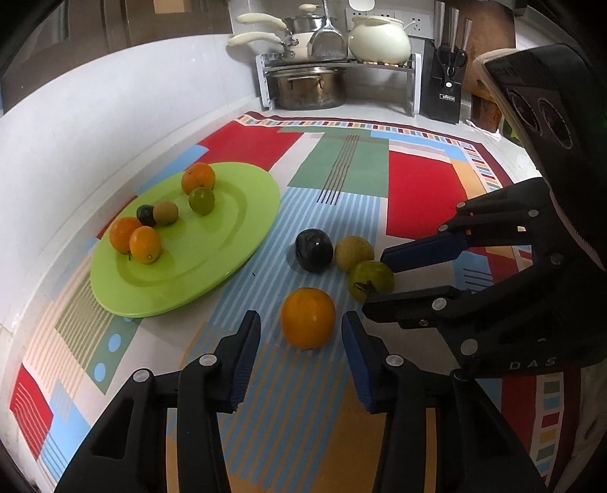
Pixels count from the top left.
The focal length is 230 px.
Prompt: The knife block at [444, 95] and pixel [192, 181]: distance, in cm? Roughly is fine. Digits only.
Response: 58

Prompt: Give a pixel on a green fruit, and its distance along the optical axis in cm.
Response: [371, 280], 13 cm

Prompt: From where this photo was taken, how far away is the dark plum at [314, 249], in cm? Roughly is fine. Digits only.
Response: 15

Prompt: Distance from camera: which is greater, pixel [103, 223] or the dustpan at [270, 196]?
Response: Not in frame

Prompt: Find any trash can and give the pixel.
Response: No trash can in view

